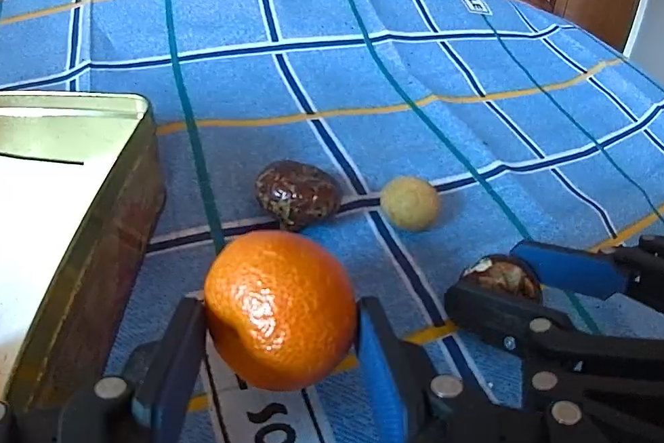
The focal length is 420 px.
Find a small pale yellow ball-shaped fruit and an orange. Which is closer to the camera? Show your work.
Small pale yellow ball-shaped fruit: pixel (409, 200), depth ≈ 18.4 cm
Orange: pixel (277, 295), depth ≈ 10.2 cm
Compare the depths: 10.2 < 18.4
Answer: orange
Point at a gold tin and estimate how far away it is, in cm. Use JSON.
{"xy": [62, 127], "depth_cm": 19.4}
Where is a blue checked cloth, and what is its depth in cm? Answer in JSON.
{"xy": [536, 133], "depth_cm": 27.2}
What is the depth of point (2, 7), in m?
0.273
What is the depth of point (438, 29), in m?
0.338
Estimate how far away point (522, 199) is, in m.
0.212
